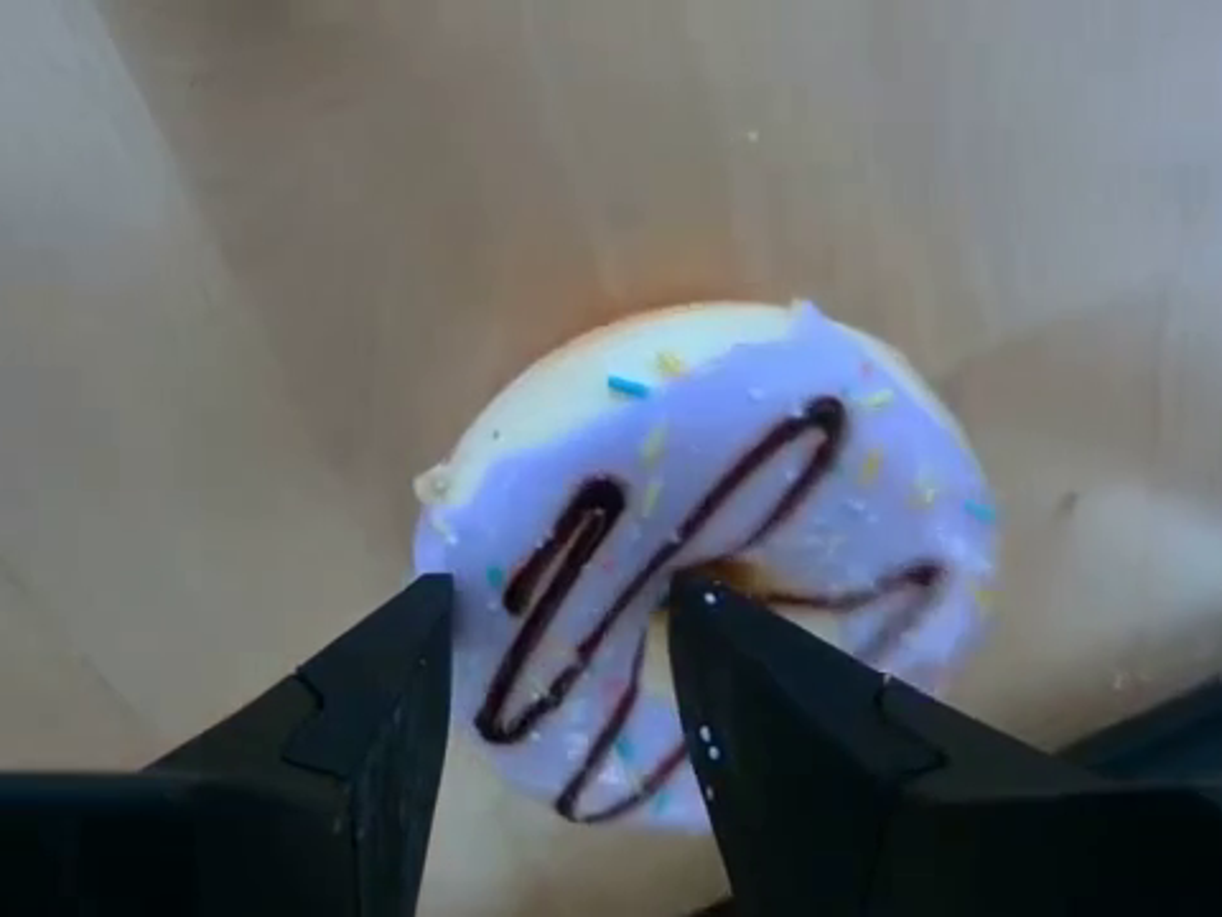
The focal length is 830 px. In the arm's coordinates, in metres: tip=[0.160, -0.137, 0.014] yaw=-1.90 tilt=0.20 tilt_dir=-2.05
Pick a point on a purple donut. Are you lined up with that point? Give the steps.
Purple donut: at (716, 551)
Where the gripper would land: (569, 609)
Gap right in the picture ≈ 0.019 m
Gap up in the picture ≈ 0.007 m
Picture right, in the arm's axes = (cos(yaw), sin(yaw)) = (cos(-1.90), sin(-1.90)) = (-0.323, -0.946)
Picture up, in the arm's axes = (-sin(yaw), cos(yaw)) = (0.946, -0.323)
Move = gap right · picture right + gap up · picture up = 0.019 · (-0.323, -0.946) + 0.007 · (0.946, -0.323) = (0.000, -0.020) m
Goal = tip + move = (0.160, -0.137) + (0.000, -0.020) = (0.160, -0.157) m
Length of the move = √(0.000² + (-0.020)²) = 0.02000 m
Lined up (within 0.02 m)? 0.02000 ≥ 0.02, so no
